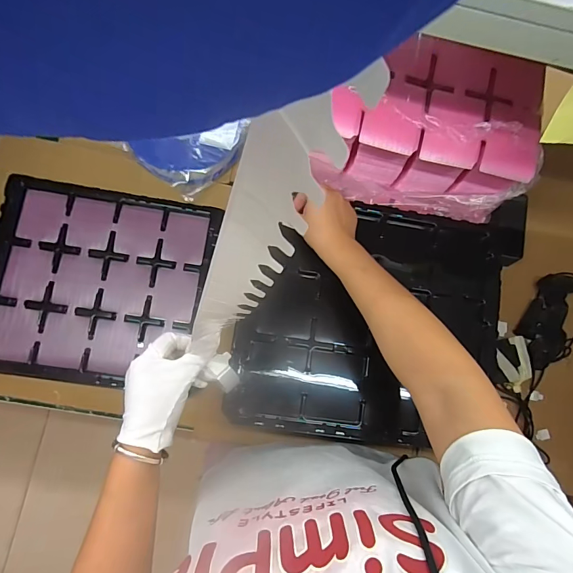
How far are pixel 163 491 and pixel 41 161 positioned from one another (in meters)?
0.649

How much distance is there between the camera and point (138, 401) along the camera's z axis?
40.3 cm

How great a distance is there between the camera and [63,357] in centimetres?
66.7

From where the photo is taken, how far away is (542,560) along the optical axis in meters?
0.193

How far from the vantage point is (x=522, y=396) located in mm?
629

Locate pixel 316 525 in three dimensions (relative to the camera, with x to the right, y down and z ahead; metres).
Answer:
(0.023, 0.186, 0.273)

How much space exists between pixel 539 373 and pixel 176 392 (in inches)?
24.74

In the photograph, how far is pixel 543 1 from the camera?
318mm

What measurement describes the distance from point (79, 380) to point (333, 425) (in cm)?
43.6

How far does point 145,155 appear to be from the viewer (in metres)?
0.747

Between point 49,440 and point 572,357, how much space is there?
5.124 ft

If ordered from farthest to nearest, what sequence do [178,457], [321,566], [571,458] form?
1. [178,457]
2. [571,458]
3. [321,566]

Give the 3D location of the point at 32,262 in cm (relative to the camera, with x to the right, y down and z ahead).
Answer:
(-42.1, -3.3, 70.8)

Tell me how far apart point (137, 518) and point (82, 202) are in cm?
55.4

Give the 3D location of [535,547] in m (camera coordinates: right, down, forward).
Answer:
(0.154, 0.160, 0.200)

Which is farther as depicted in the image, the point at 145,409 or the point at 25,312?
the point at 25,312

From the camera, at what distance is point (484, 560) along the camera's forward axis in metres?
0.216

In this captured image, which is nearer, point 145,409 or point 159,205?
point 145,409

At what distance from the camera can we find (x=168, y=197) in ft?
2.395

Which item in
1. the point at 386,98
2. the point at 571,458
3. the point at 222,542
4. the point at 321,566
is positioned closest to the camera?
the point at 321,566

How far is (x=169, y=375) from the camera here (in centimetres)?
41.3

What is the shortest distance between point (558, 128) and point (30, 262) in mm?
780

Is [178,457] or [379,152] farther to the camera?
[178,457]
